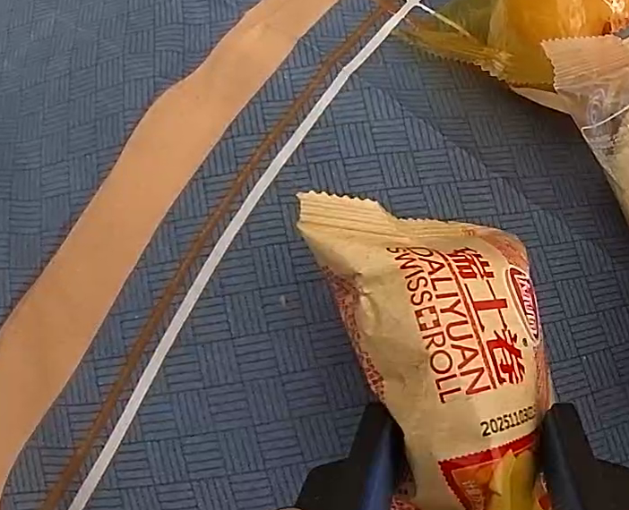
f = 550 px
The estimated distance from the yellow cake packet @ (582, 14) to the tan Swiss roll packet @ (440, 363) is 9.8 cm.
For the blue checked cloth @ (107, 111) versus the tan Swiss roll packet @ (440, 363), the deeper object is the blue checked cloth.
The z-distance from the camera to the yellow cake packet @ (582, 14) is 12.2 cm.
Measured from the camera, the surface at (10, 302) is 14.8 cm away.
A string stretched from the surface at (190, 129) to the blue checked cloth @ (107, 111) would measure 3.1 cm.
The distance separating the surface at (347, 386) and the surface at (198, 98) is roughly 9.8 cm.
The z-distance from the camera to the surface at (190, 129) is 16.3 cm.
As far as I can tell, the surface at (163, 455) is 13.4 cm from the camera.
